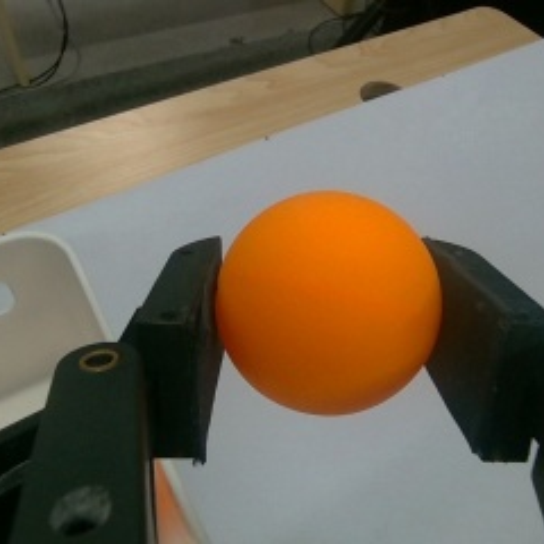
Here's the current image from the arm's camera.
Can I get the width of the small round orange plastic ball, in inches? Just the number. Answer: 1.6
Depth estimate for the small round orange plastic ball, please. Answer in inches. Just the number. Answer: 3.3
